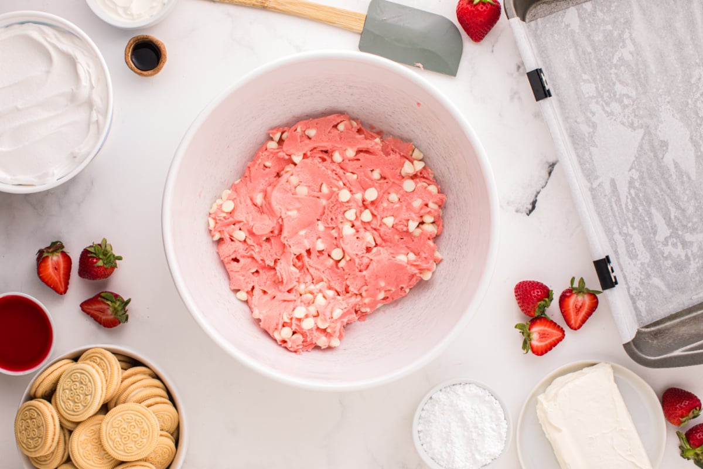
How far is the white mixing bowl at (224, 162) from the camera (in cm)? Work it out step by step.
Opposite edges: (328, 51), (328, 390)
True size: about 28.6 cm
Apparent size = 390 - 51 = 339 px
Focal length: about 990 px
Depth = focal length * true size / apparent size = 990 * 28.6 / 339 = 83.5 cm
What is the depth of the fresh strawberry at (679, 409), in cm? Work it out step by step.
Opposite edges: (662, 406), (702, 406)
True size: about 3.7 cm
Apparent size = 702 - 662 = 40 px
Depth = focal length * true size / apparent size = 990 * 3.7 / 40 = 91.6 cm
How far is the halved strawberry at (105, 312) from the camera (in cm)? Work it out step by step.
Opposite edges: (80, 304), (128, 304)
True size: about 4.4 cm
Apparent size = 128 - 80 = 48 px
Depth = focal length * true size / apparent size = 990 * 4.4 / 48 = 90.8 cm
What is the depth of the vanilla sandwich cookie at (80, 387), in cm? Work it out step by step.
Opposite edges: (79, 362), (79, 422)
True size: about 4.9 cm
Apparent size = 422 - 362 = 60 px
Depth = focal length * true size / apparent size = 990 * 4.9 / 60 = 80.8 cm
